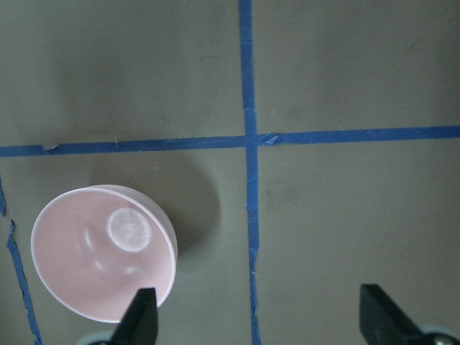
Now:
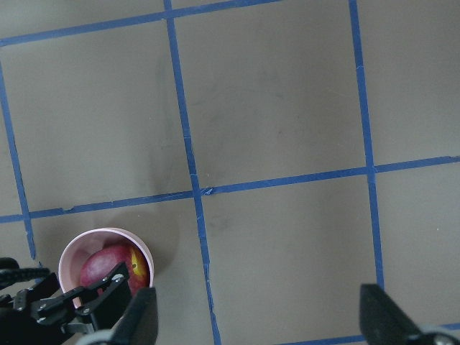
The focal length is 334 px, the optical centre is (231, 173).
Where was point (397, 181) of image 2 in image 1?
out of view
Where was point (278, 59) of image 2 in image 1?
out of view
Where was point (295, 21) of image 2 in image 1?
out of view
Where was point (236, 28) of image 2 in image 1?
out of view
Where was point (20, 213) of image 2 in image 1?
out of view
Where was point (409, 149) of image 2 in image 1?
out of view
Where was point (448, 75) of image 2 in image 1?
out of view
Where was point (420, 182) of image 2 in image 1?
out of view
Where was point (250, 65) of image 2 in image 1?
out of view
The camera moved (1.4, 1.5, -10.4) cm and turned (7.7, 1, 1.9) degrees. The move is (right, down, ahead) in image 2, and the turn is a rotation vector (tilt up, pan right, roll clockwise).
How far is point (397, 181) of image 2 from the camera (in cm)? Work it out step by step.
Match in image 1: out of view, so can't triangulate
Depth ≈ 44.8 cm
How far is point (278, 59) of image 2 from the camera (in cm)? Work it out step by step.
Match in image 1: out of view, so can't triangulate
Depth ≈ 43.5 cm
